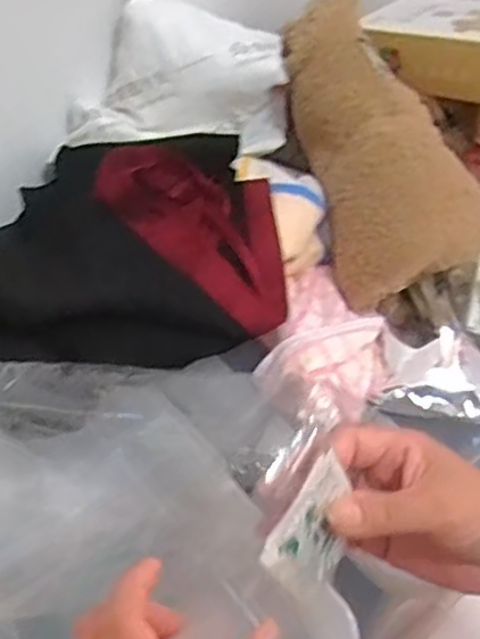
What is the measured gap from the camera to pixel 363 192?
22.95 inches

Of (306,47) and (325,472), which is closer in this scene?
(325,472)

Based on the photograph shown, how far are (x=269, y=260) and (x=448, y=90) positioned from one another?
28.4 cm

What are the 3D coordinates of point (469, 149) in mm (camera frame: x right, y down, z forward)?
(228, -168, 750)

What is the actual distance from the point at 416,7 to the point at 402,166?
26.2 cm

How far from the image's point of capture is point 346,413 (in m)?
0.555

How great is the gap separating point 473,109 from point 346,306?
10.31 inches

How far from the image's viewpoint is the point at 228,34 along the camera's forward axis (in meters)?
0.628

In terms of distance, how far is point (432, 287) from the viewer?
24.77 inches

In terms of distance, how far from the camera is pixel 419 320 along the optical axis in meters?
0.609

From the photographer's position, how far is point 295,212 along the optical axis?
601mm

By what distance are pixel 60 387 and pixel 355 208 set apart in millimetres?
272

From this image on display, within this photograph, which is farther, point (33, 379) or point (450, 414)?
point (450, 414)

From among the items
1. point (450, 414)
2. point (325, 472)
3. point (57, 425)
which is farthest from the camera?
point (450, 414)

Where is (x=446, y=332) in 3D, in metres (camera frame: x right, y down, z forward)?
(0.170, 0.012, 0.604)

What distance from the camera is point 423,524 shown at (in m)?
0.329

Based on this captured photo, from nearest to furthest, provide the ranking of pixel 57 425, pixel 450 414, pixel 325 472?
pixel 325 472
pixel 57 425
pixel 450 414

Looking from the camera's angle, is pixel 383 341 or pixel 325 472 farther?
pixel 383 341

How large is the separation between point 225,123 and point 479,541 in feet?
1.457

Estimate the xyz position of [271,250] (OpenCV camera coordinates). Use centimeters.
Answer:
(2.5, -5.4, 58.8)

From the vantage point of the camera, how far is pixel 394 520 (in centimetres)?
32.6

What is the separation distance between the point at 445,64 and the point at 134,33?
0.290 metres

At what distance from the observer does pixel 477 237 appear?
0.590 meters
